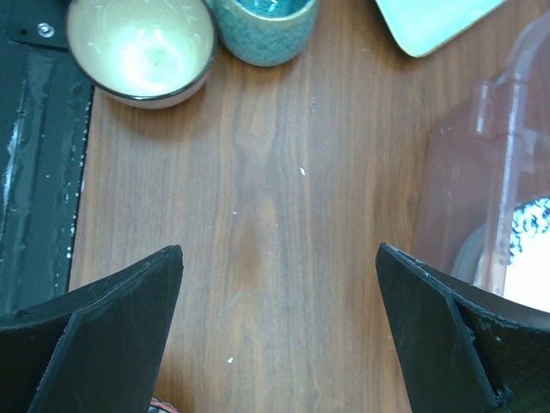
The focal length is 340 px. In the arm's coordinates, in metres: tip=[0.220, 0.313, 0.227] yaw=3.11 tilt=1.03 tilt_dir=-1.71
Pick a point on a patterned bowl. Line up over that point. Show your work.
Patterned bowl: at (264, 32)
Spot straight below the gripper: (243, 257)
Offset right in the image ≈ 0.010 m
Offset up in the image ≈ 0.205 m
Image right, in the arm's axes = (cos(yaw), sin(yaw)) = (cos(3.11), sin(3.11)) = (-1.000, 0.032)
Image up, in the arm's axes = (-sin(yaw), cos(yaw)) = (-0.032, -1.000)
Move = offset right × image right + offset up × image up = 0.010 × (-1.000, 0.032) + 0.205 × (-0.032, -1.000) = (-0.017, -0.205) m
Target = tip + move = (0.220, 0.313) + (-0.017, -0.205) = (0.203, 0.108) m
Distance to move = √((-0.017)² + (-0.205)²) = 0.206 m
Lined up already (within 0.02 m)? 0.206 ≥ 0.02, so no
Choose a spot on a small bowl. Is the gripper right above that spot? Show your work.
Small bowl: at (148, 51)
Spot straight below the gripper: (243, 257)
Offset right in the image ≈ -0.105 m
Offset up in the image ≈ 0.212 m
Image right, in the arm's axes = (cos(yaw), sin(yaw)) = (cos(3.11), sin(3.11)) = (-1.000, 0.032)
Image up, in the arm's axes = (-sin(yaw), cos(yaw)) = (-0.032, -1.000)
Move = offset right × image right + offset up × image up = -0.105 × (-1.000, 0.032) + 0.212 × (-0.032, -1.000) = (0.098, -0.215) m
Target = tip + move = (0.220, 0.313) + (0.098, -0.215) = (0.318, 0.098) m
Distance to move = √(0.098² + (-0.215)²) = 0.236 m
Lined up (within 0.02 m)? 0.236 ≥ 0.02, so no
